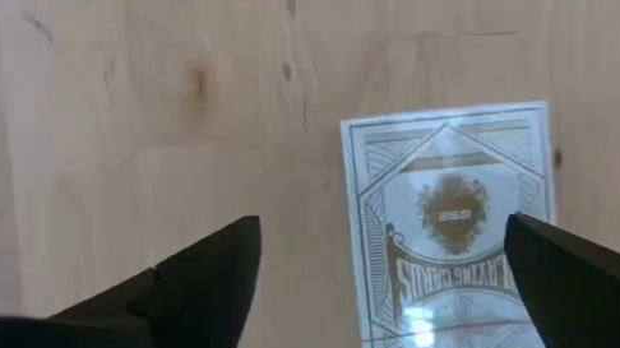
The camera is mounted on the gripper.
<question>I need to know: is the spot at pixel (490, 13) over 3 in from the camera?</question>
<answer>yes</answer>
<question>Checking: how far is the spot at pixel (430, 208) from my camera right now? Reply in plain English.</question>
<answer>It's 5.7 in away.</answer>
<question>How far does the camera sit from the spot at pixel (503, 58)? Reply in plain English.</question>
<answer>Maybe 5.5 in.</answer>
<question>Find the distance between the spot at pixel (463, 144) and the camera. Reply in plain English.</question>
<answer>Close to 5.6 in.</answer>
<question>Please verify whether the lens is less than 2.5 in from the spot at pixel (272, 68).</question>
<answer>no</answer>
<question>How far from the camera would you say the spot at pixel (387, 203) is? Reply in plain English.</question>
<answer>Roughly 5.8 in.</answer>
